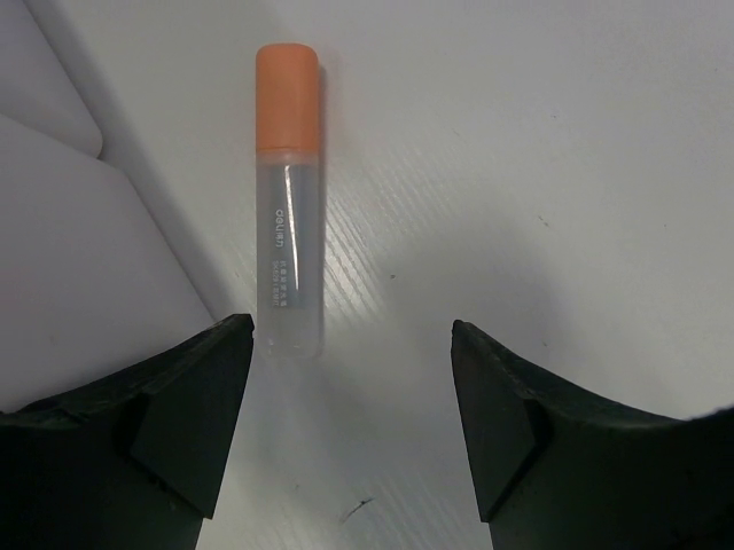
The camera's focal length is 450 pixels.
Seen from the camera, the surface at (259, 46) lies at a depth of 184 mm.
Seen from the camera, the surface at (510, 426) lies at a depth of 89 mm.
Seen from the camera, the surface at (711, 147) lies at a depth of 171 mm.
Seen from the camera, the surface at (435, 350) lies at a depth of 178 mm.
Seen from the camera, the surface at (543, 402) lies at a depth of 80 mm.
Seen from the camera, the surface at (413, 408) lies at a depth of 178 mm.
